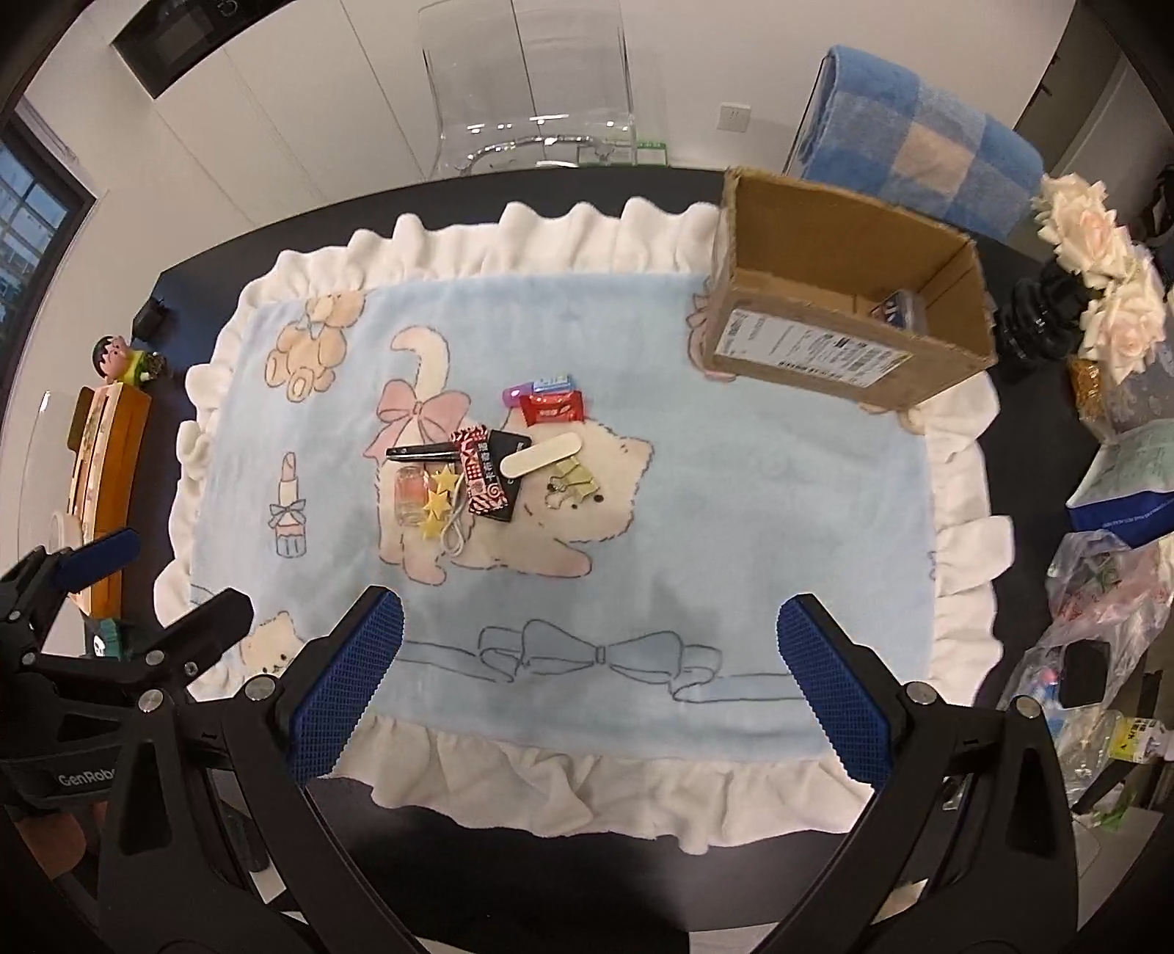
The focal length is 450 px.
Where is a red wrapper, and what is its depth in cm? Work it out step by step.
Pixel: (544, 409)
Edges: (522, 410), (583, 405)
Size in pixels = sqrt((583 - 522)^2 + (410 - 405)^2) = 61 px
True size: about 4.8 cm
Distance from the camera = focal length * true size / size in pixels = 450 * 4.8 / 61 = 35.4 cm
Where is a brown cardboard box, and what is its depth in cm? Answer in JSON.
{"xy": [805, 256], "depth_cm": 31.8}
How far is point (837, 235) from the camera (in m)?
0.276
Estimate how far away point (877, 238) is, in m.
0.261
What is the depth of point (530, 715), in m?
0.304
